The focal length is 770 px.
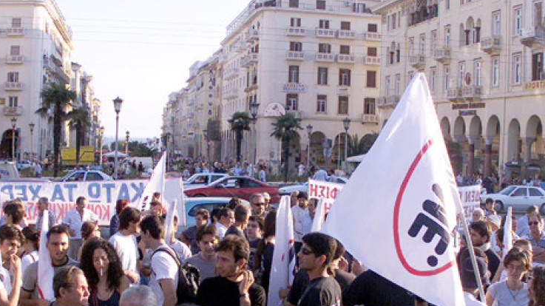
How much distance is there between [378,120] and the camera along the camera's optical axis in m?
71.6

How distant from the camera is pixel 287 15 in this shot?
7562 cm

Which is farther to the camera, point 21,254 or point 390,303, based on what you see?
point 21,254

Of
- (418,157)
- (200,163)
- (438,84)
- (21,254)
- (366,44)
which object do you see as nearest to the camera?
(418,157)

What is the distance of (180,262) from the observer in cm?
690

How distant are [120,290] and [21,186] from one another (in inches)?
314

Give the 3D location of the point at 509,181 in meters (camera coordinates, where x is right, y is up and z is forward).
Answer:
(14.40, -1.72, 46.97)

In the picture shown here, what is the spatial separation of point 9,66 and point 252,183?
53.1m

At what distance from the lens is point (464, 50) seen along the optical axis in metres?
52.3

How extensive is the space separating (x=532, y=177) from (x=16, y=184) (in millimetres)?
39251

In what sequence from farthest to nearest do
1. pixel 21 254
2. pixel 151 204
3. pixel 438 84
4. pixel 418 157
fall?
1. pixel 438 84
2. pixel 151 204
3. pixel 21 254
4. pixel 418 157

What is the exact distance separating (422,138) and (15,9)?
7819 centimetres

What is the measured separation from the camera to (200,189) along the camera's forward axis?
1195 inches

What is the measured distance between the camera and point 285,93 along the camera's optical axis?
7622 cm

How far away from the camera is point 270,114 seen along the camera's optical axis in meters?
74.1

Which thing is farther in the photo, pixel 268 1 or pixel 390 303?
pixel 268 1

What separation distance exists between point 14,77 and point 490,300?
252ft

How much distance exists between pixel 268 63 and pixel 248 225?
67364 mm

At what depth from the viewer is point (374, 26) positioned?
7822 cm

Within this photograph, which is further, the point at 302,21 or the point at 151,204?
the point at 302,21

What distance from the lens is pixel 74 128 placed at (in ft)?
232

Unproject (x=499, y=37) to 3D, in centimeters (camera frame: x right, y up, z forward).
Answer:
(1417, 723, 4805)

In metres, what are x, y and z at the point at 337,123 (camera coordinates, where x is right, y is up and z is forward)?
(6.47, 2.99, 76.42)
